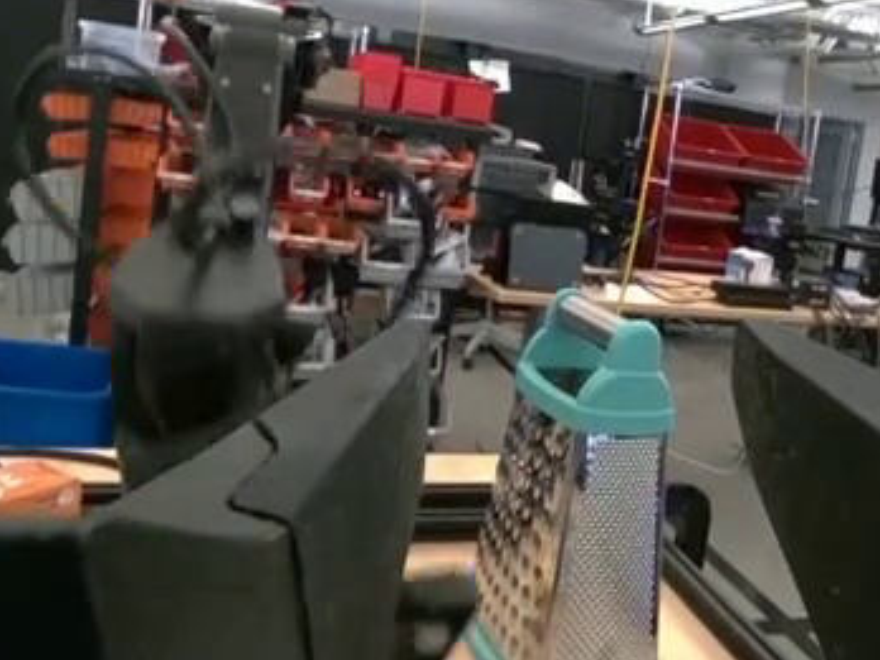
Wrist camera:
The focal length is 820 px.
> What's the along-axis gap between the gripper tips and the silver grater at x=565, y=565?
0.301 meters from the fingertips.
